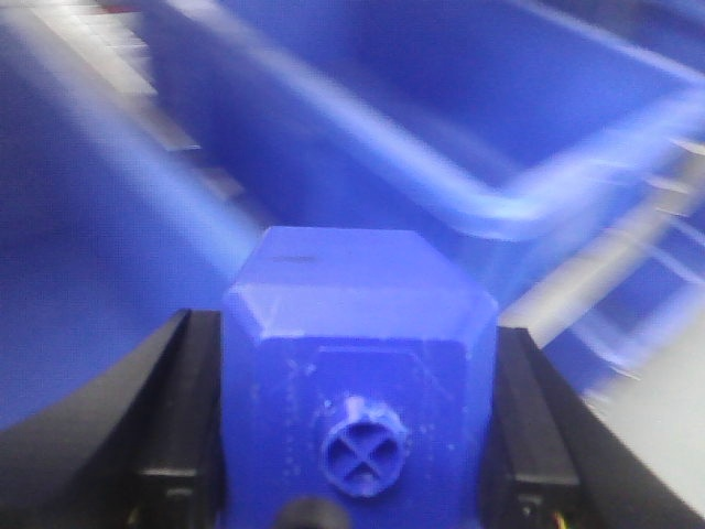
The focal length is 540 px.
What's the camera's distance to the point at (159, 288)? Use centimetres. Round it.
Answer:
36cm
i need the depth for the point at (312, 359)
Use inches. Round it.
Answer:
3in
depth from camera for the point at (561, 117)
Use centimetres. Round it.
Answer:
59cm
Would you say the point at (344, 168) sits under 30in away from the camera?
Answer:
yep
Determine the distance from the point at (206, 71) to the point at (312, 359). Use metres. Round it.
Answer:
0.45m
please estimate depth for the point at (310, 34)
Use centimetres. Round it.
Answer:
70cm
